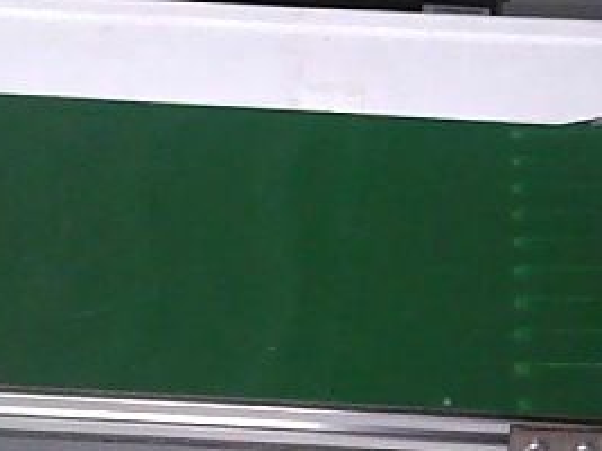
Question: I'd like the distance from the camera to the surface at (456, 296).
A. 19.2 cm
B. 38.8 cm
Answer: B

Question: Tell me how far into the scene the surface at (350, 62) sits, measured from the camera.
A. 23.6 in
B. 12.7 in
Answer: A

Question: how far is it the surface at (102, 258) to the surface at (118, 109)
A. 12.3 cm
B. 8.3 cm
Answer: B

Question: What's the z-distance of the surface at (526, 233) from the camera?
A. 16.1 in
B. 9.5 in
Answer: A

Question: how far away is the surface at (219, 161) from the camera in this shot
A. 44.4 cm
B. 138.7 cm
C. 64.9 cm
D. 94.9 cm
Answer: A

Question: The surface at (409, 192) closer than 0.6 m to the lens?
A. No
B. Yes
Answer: B

